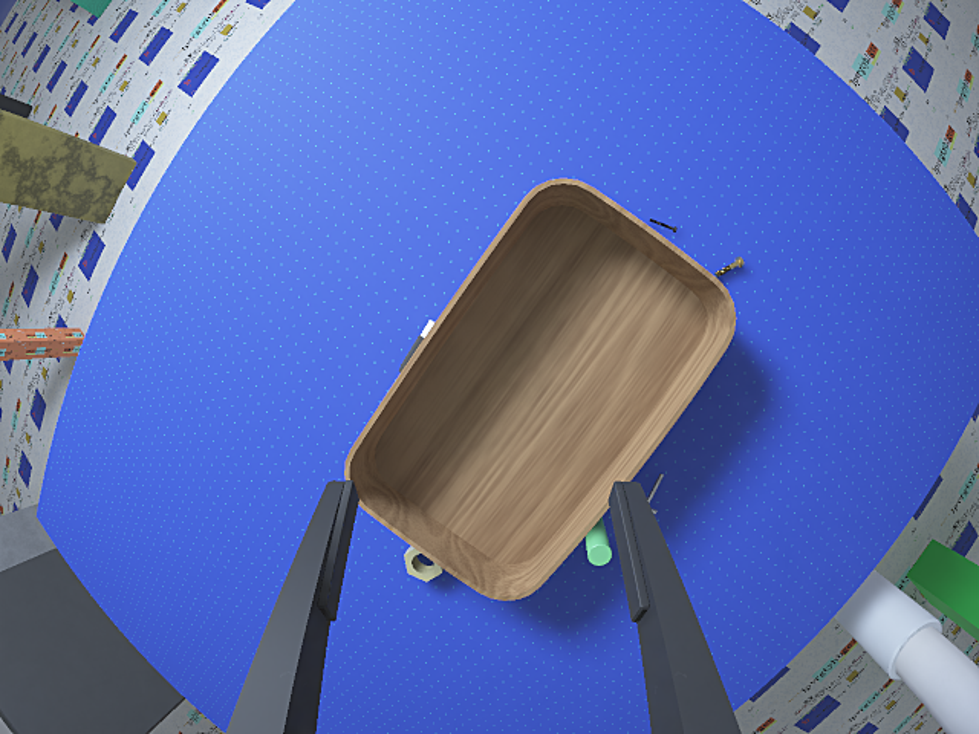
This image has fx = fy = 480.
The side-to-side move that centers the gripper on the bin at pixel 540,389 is 0.044 meters right.
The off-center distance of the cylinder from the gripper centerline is 0.079 meters right.
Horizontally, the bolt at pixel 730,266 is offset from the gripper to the right.
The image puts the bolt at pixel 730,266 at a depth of 0.352 meters.
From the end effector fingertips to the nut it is 0.320 meters.
